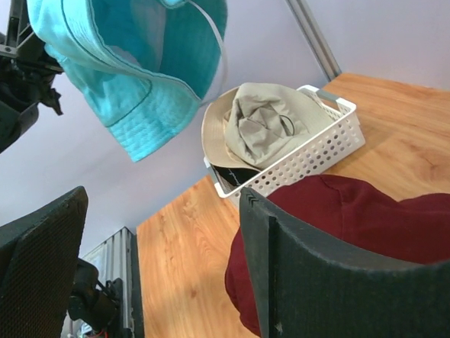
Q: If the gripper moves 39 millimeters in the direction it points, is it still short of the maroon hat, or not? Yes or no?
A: no
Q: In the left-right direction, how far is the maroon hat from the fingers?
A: right by 180 millimeters
